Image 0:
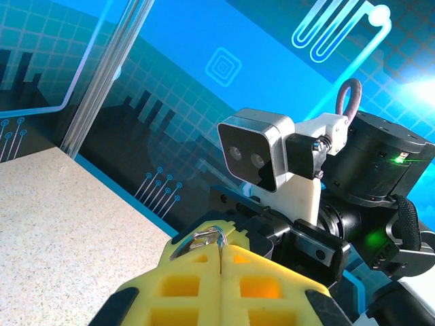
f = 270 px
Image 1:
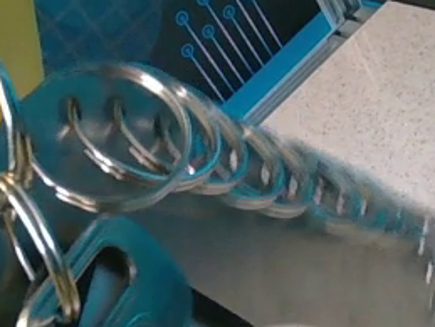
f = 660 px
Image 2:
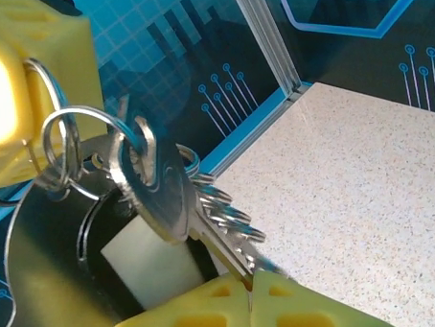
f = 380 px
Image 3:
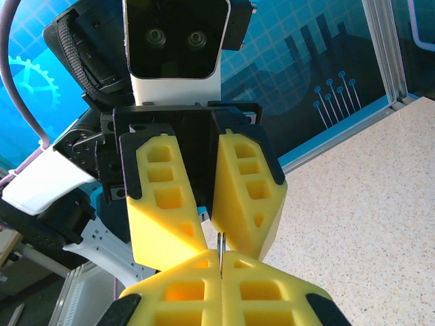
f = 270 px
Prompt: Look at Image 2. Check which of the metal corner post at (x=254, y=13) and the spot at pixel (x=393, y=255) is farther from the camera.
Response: metal corner post at (x=254, y=13)

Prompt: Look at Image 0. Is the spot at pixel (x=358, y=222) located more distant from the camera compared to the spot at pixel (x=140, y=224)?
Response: No.

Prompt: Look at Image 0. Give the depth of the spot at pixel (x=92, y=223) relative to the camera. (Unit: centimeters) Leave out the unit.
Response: 65.4

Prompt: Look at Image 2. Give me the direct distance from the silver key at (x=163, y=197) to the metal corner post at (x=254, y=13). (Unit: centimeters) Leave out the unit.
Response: 79.0

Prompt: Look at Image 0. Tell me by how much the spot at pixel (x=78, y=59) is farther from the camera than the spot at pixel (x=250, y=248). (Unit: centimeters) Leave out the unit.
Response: 48.3

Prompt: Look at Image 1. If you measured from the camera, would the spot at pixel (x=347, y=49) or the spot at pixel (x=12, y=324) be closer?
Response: spot at pixel (x=12, y=324)

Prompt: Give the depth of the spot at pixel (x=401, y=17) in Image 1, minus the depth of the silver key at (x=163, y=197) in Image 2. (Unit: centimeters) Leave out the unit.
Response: 73.3

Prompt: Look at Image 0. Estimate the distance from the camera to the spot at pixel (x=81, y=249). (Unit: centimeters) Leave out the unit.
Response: 58.4

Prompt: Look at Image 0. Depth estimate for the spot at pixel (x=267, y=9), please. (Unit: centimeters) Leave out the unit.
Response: 59.1

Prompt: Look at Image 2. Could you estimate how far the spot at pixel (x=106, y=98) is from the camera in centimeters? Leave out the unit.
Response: 71.8

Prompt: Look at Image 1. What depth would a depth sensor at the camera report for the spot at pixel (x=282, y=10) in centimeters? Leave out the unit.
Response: 88.4

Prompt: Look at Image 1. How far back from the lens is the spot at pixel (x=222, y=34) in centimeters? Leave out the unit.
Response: 84.9

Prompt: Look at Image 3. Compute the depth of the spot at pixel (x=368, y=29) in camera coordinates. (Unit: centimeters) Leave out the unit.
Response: 66.4

